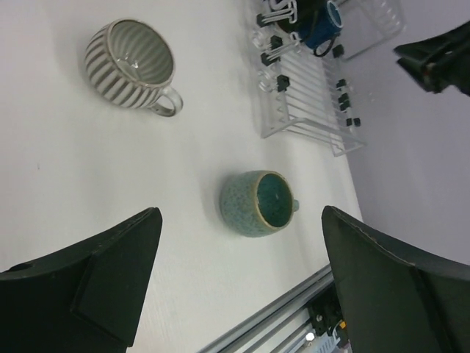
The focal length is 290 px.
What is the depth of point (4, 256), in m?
0.274
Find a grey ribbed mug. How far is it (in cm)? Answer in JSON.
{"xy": [129, 62], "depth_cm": 38.1}
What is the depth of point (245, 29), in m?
0.621
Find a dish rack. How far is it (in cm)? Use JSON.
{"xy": [305, 87], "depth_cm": 74.4}
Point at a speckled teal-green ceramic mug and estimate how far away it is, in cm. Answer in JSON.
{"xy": [253, 191], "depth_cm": 41.2}
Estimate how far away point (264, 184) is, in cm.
47.1
